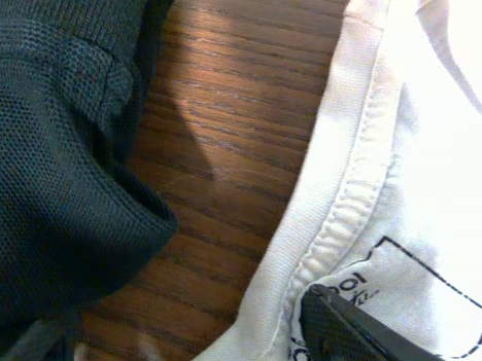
Question: Looking down from my wrist, is the white fabric at pixel x=399, y=230 off to my left?
A: No
B: Yes
Answer: A

Question: How far ahead along the tool axis is the white fabric at pixel x=399, y=230 from the TCP in m?
Answer: 0.009 metres

Question: For the white fabric at pixel x=399, y=230, give the up-or-down offset from the gripper's boresight in the wrist image. (Unit: m)
Answer: 0.019 metres up

